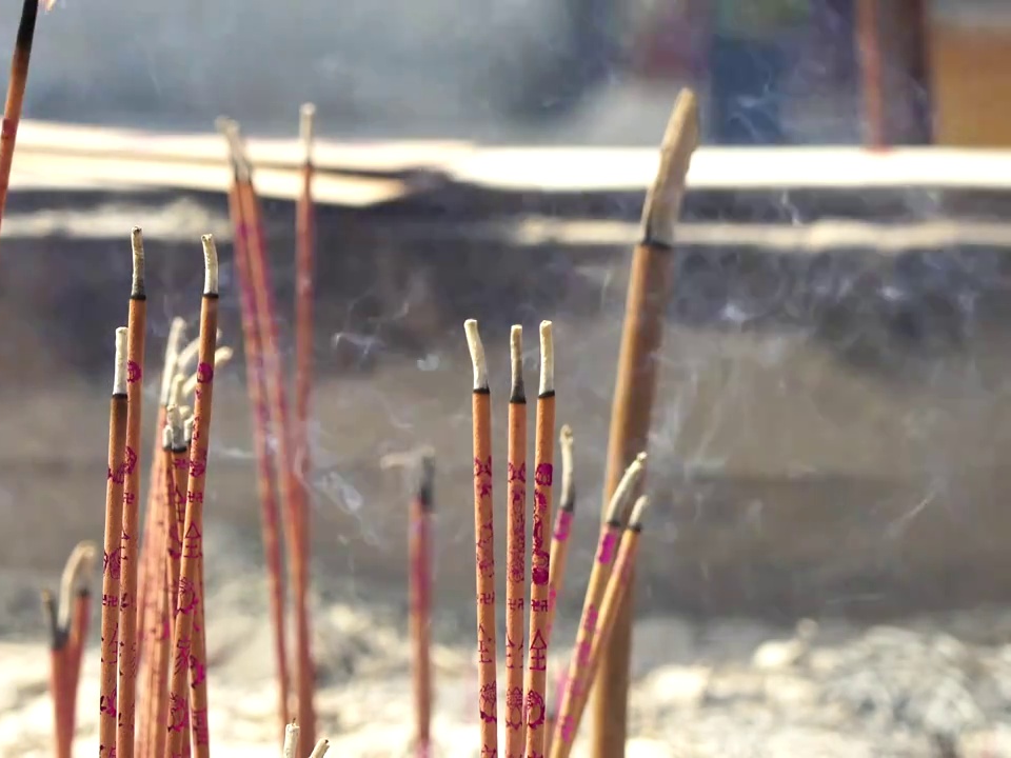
Along its longest axis, the burning incense tip at (x=672, y=173) measures 0.063 metres.
The bundle of incense sticks at (x=275, y=406) lies at roughly 0.984 metres from the camera.
Between the burning incense tip at (x=672, y=173) and the bamboo incense shaft at (x=283, y=435), the distance is 0.256 metres.
